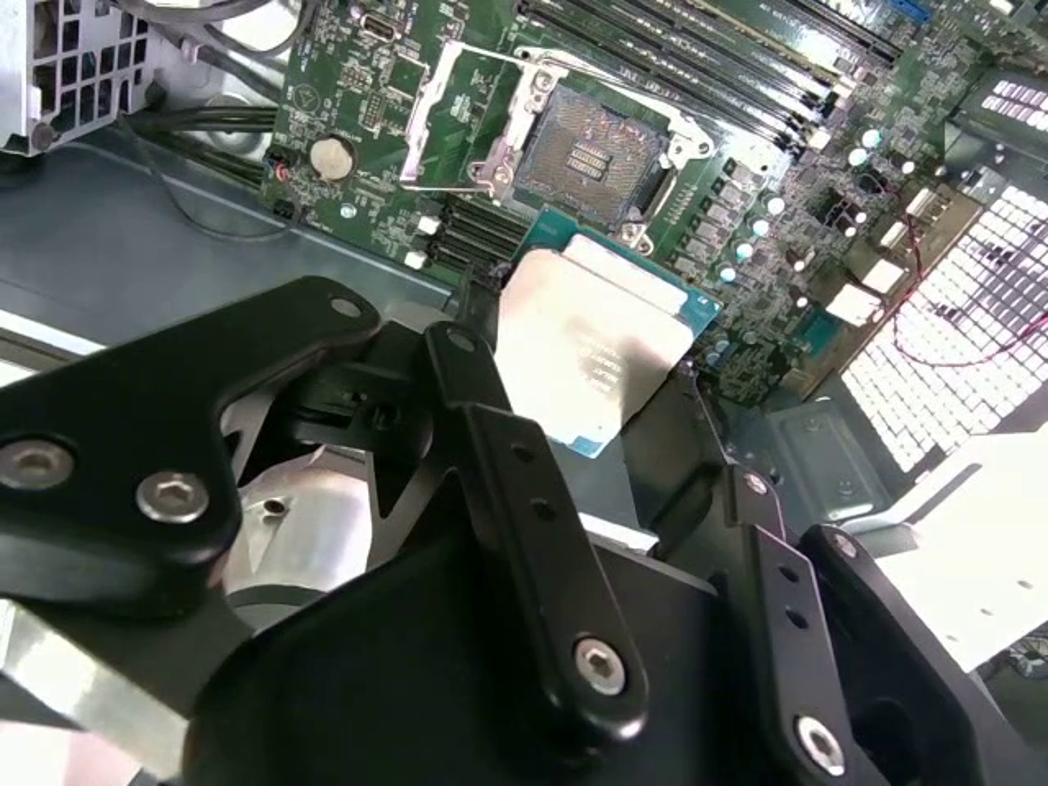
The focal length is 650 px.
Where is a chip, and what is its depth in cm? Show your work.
Pixel: (591, 159)
Endpoints: (536, 134), (649, 186)
Size in the image = √((649 - 536)² + (186 - 134)²) = 124 px
Actual size ≈ 6.1 cm
Distance = focal length × actual size / size in the image = 650 × 6.1 / 124 = 32.0 cm
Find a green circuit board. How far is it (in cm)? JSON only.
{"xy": [783, 82], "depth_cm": 28.9}
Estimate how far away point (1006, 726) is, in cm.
8.5
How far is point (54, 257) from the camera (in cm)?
23.3
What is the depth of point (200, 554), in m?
0.06
